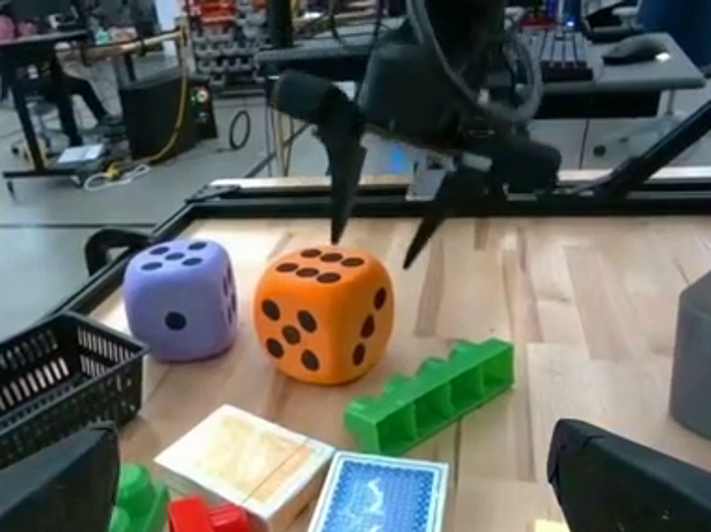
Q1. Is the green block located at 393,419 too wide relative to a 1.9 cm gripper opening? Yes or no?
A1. Yes

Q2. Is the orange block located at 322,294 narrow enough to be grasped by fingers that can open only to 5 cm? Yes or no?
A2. No

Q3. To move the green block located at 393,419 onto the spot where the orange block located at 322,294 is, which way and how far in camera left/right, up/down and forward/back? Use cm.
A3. Left: 4 cm; up: 8 cm; forward: 4 cm

